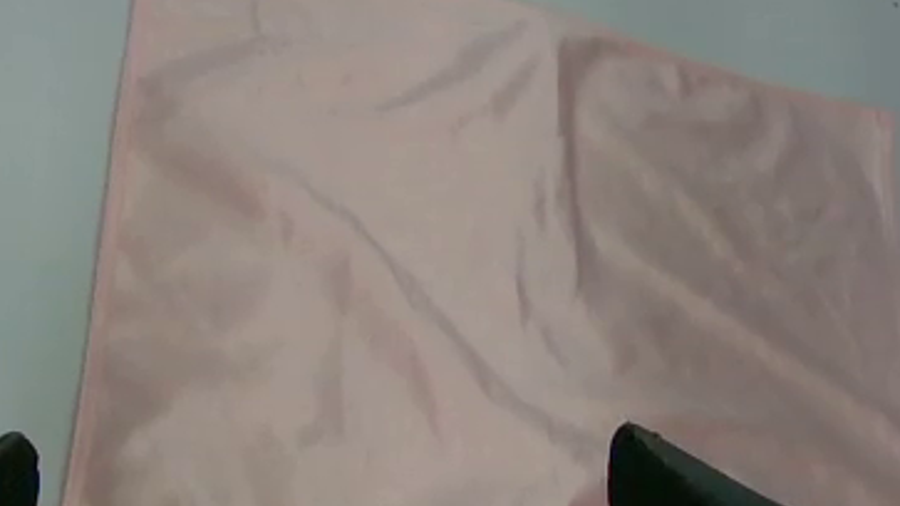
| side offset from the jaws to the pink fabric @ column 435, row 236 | Right by 5.6 cm. |
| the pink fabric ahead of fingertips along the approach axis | 25.1 cm. |
